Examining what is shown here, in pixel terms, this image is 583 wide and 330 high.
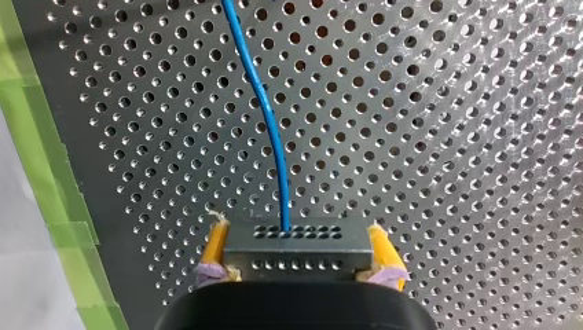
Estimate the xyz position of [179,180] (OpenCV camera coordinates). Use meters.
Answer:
(-0.096, 0.004, 0.348)

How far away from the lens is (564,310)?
0.378 meters

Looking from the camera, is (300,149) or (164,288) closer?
(300,149)

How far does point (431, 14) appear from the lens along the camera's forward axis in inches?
11.40

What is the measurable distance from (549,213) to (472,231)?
6.4cm

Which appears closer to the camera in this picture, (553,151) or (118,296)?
(553,151)

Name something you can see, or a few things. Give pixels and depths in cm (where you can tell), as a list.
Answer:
- perforated table (446, 138): 32.6 cm
- blue cable (270, 117)
- black connector (296, 255)

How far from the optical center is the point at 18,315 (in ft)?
1.376

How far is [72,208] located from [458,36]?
1.123ft

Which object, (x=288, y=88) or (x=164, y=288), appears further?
(x=164, y=288)

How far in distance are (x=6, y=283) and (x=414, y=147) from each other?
1.331 feet

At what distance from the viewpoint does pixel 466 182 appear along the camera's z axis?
0.336m

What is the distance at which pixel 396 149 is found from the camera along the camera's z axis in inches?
13.07

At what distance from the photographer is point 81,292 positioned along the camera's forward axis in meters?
0.398

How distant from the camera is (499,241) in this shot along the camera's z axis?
358 mm

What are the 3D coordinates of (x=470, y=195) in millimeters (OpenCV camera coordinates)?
(145, 16, 340)

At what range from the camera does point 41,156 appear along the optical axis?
346 millimetres

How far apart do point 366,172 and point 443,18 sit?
125mm
